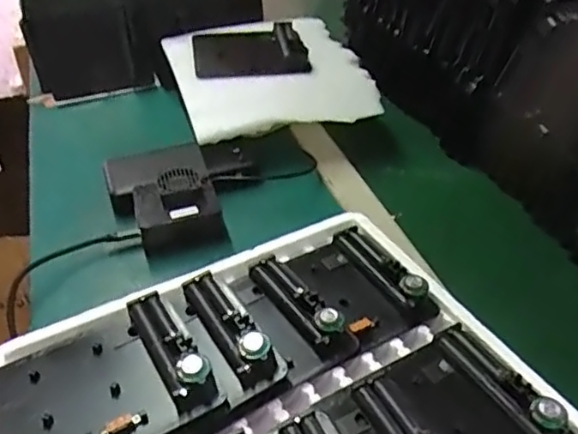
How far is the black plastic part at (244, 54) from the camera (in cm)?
74.6
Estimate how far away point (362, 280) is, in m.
0.474
